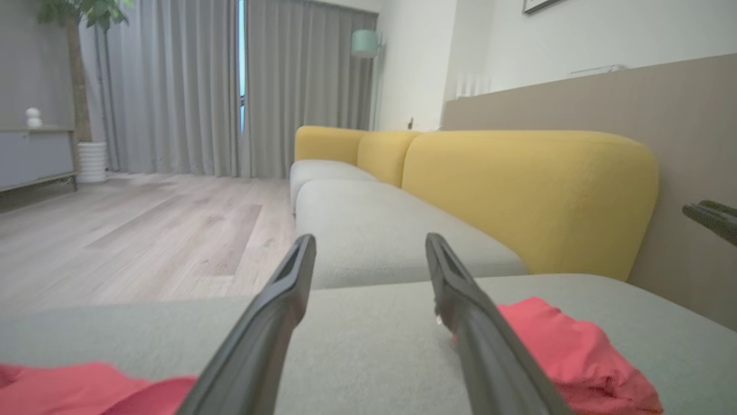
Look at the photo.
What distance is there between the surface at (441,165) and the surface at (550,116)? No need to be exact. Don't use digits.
Forty-six centimetres
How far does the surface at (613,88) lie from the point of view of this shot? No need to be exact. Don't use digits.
Eighty-six centimetres
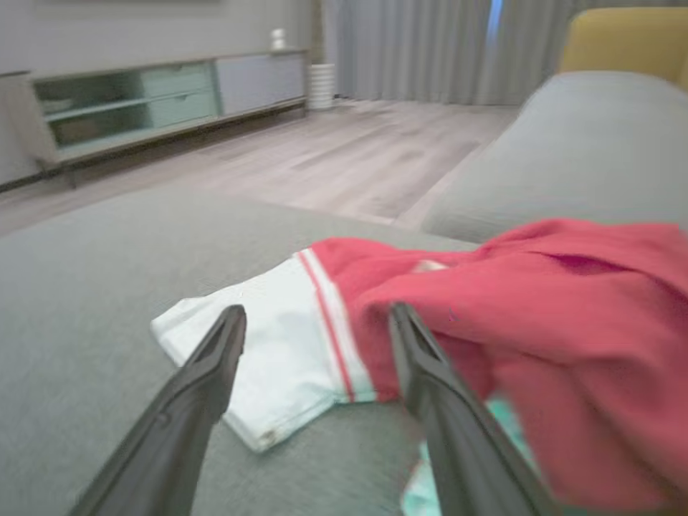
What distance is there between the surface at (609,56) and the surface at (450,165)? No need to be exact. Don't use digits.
One hundred eighteen centimetres
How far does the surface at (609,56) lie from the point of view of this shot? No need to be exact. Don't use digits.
Two hundred eight centimetres
